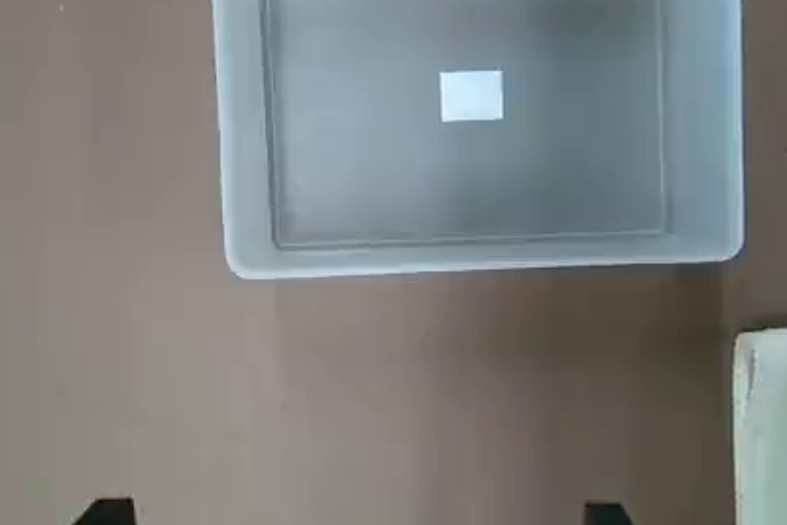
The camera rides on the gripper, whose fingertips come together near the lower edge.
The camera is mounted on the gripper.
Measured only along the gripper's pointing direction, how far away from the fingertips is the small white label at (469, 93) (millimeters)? ~428 millimeters.
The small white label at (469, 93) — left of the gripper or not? No.
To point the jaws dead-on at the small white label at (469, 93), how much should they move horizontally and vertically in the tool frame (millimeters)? 48 millimeters right, then 126 millimeters up.
